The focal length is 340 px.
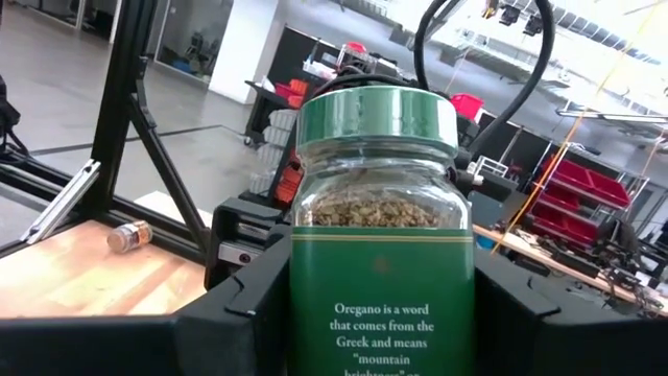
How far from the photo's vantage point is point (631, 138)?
4315 millimetres

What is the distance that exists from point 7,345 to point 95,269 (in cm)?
56.0

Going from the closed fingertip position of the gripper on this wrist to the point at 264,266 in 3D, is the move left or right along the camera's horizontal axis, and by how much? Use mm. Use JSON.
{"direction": "left", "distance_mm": 27}

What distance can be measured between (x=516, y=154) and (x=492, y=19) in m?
1.743

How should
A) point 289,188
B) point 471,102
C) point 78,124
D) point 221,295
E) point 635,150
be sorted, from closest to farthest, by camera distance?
point 221,295
point 471,102
point 289,188
point 78,124
point 635,150

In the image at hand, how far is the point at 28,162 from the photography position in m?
0.621

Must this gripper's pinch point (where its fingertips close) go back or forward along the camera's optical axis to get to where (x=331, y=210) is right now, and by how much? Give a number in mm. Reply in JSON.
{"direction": "back", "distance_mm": 34}

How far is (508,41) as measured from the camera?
407.8 centimetres

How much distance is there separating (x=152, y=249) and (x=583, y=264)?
7.704ft

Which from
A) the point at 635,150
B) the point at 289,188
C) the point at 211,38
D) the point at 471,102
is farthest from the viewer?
the point at 211,38

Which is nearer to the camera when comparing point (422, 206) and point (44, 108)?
point (422, 206)

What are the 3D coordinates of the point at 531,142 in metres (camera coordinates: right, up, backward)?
(2.628, 0.626, -4.462)

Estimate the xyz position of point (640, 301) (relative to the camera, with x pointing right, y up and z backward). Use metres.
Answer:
(1.763, -0.648, -1.919)

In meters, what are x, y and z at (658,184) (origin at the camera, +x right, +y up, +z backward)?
(4.160, 0.064, -4.279)

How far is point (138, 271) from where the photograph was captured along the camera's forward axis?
0.516 m

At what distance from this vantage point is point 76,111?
3.169 meters

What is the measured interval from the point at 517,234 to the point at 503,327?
8.164 feet

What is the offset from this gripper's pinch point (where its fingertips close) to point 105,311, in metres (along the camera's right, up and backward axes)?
(-0.308, -0.140, -0.320)

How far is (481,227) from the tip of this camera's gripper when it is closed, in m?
2.161

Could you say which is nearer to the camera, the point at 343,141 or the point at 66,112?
the point at 343,141

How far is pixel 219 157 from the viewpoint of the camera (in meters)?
3.525

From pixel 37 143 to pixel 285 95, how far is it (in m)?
2.081

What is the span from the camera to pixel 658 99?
3700mm

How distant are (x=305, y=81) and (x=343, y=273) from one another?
100.16 inches

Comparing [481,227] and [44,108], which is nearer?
[481,227]

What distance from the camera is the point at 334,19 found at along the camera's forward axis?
4767 mm

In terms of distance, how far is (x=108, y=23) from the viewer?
5323 millimetres
